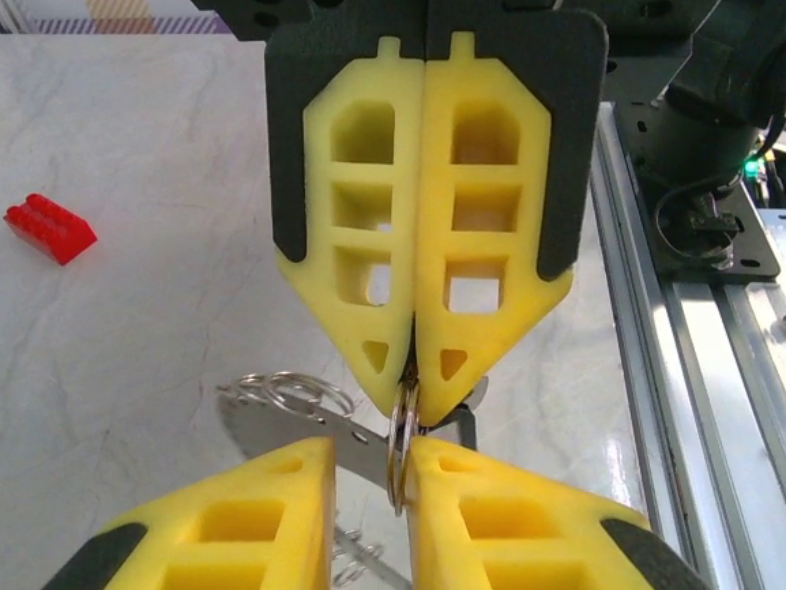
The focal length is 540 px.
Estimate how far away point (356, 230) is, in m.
0.09
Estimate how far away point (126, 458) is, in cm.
28.2
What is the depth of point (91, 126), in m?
0.51
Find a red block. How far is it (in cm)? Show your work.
Position in the image: (38, 221)
Edge pixels: (37, 247), (62, 208)
Span in pixels = √((62 - 37)² + (247 - 208)²) = 46 px
Actual span ≈ 3.3 cm
Distance from the camera = focal length · actual span / span in pixels = 540 · 3.3 / 46 = 38.7 cm
